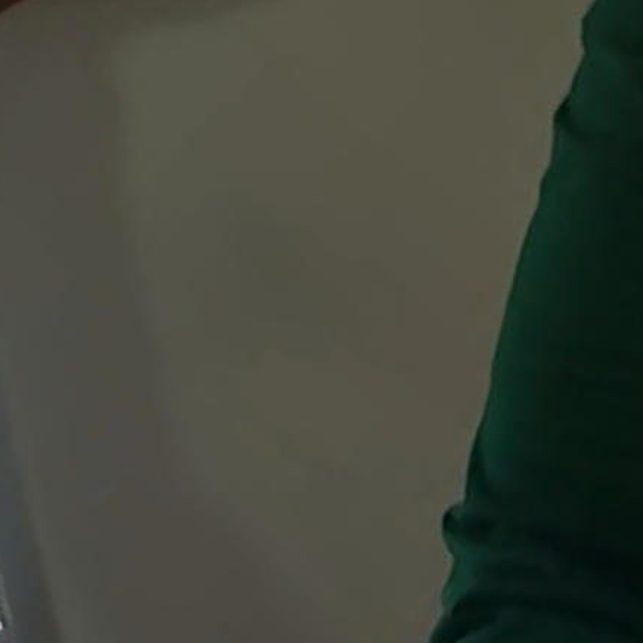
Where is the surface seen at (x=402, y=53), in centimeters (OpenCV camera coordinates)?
(4.2, -13.8, 54.5)

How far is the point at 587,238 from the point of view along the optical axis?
0.33m

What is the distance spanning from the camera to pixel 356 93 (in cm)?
55.6

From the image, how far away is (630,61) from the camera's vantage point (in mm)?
305

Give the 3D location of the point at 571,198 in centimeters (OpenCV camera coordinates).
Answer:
(7.6, -3.8, 33.0)

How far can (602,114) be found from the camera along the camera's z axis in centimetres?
31.6

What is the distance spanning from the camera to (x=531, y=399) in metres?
0.35

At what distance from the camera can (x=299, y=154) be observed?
585 millimetres

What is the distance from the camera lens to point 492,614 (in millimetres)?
327

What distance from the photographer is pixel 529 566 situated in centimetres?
33.1

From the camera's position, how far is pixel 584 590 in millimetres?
314

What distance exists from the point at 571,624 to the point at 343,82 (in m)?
0.32

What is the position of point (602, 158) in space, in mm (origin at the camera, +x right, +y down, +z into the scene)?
(83, -48, 319)
